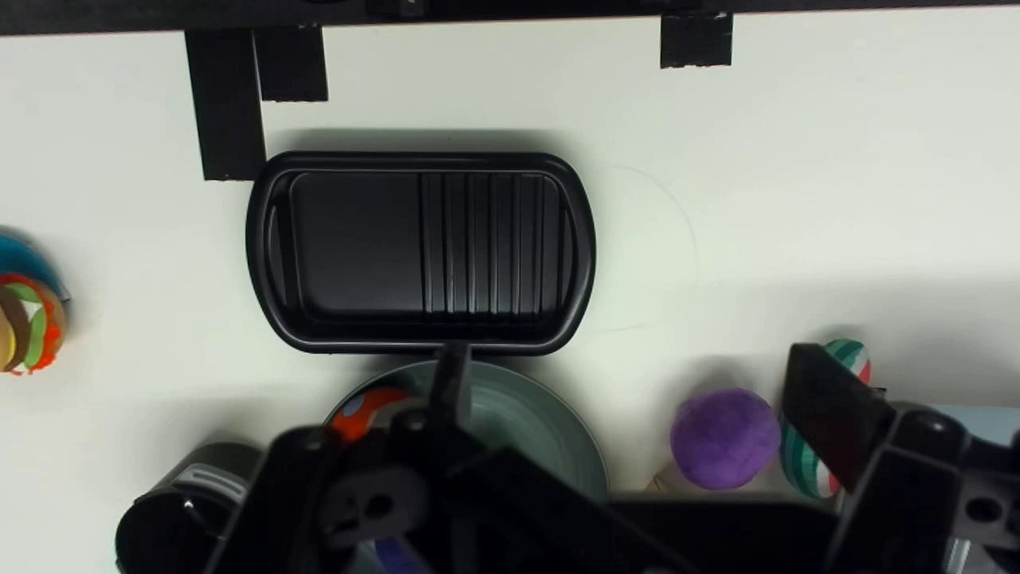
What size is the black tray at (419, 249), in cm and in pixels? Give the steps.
Actual span: about 25.5 cm
Edges: (247, 252), (593, 254)
Apparent span = sqrt((593 - 247)^2 + (254 - 252)^2) = 346 px
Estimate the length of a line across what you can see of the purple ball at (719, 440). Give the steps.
Actual span: about 8.0 cm
Edges: (673, 456), (777, 422)
Apparent span = sqrt((777 - 673)^2 + (456 - 422)^2) = 109 px
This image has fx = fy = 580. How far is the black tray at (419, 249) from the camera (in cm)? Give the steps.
Depth = focal length * actual span / apparent span = 580 * 25.5 / 346 = 42.7 cm
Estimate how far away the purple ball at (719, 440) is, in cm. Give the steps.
Depth = focal length * actual span / apparent span = 580 * 8.0 / 109 = 42.6 cm
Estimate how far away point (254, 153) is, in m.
0.448
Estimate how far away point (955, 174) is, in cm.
43.1
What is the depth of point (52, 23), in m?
0.439
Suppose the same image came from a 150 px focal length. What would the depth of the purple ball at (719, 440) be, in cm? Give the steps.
Depth = focal length * actual span / apparent span = 150 * 8.0 / 109 = 11.0 cm
